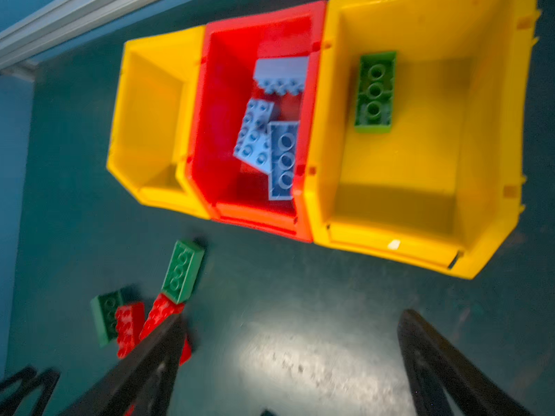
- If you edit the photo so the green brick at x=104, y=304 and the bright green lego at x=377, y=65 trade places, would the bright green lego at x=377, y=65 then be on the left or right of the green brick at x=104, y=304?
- left
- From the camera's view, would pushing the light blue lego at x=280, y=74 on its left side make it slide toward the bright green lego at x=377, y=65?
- yes
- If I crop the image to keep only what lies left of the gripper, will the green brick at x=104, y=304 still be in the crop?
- yes
